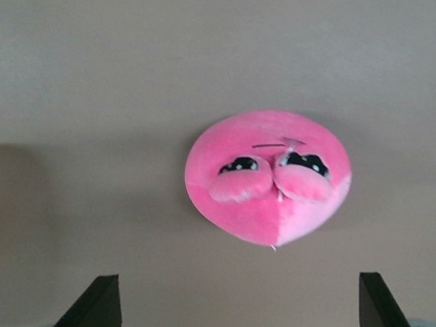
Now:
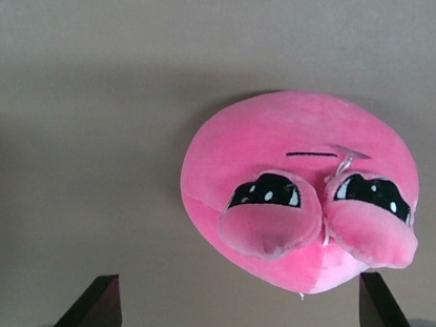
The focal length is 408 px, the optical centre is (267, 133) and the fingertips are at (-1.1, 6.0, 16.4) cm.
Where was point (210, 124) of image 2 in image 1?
[202, 136]
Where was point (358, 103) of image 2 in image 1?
[303, 115]
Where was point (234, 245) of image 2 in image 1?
[220, 197]
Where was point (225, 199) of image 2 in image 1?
[214, 179]
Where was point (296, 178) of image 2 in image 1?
[257, 157]
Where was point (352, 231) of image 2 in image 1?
[289, 182]
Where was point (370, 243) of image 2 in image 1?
[300, 187]
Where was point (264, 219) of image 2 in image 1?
[236, 177]
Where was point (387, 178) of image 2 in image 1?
[314, 153]
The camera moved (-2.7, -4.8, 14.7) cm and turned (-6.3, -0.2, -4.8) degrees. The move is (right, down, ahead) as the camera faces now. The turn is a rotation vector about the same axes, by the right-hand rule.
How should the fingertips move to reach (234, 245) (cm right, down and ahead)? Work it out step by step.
Same point in image 1: (220, 197)
Lens distortion: small
With the camera's turn undone = (220, 197) rotated by (6.3, 0.2, 4.8) degrees = (219, 148)
Parallax in y = 148 − 245 = -97 px
Pixels from centre = 148 − 133 = 15 px
Depth = (focal length × move down − pixels from centre × move ahead) ÷ parallax = (408 × (-4.8) − 15 × 14.7) ÷ (-97) = (-1958.4 − 220.5) ÷ (-97) = -2178.9 ÷ (-97) = 22.5 cm
Right of the camera = (x − centre x) × depth ÷ focal length = (234 − 267) × 22.5 ÷ 408 = -1.8 cm
Down from the camera = (y − centre y) × depth ÷ focal length = (245 − 133) × 22.5 ÷ 408 = 6.2 cm
Offset = (right, down, depth) − fingertips = (-1.8, 6.2, 22.5) − (-1.1, 6.0, 16.4) = (-0.7, 0.2, 6.1) cm
If I closed now, would that point be between the fingertips? no
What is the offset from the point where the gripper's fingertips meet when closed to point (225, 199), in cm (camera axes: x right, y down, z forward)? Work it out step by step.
Same point in image 1: (214, 179)
Lens distortion: small
With the camera's turn undone = (214, 179) rotated by (6.3, 0.2, 4.8) degrees = (214, 129)
Parallax in y = 129 − 199 = -70 px
Pixels from centre = 129 − 133 = -4 px
Depth = (focal length × move down − pixels from centre × move ahead) ÷ parallax = (408 × (-4.8) − (-4) × 14.7) ÷ (-70) = (-1958.4 − (-58.8)) ÷ (-70) = -1899.6 ÷ (-70) = 27.1 cm
Right of the camera = (x − centre x) × depth ÷ focal length = (225 − 267) × 27.1 ÷ 408 = -2.8 cm
Down from the camera = (y − centre y) × depth ÷ focal length = (199 − 133) × 27.1 ÷ 408 = 4.4 cm
Offset = (right, down, depth) − fingertips = (-2.8, 4.4, 27.1) − (-1.1, 6.0, 16.4) = (-1.7, -1.6, 10.7) cm
If I closed now, would that point be between the fingertips? no
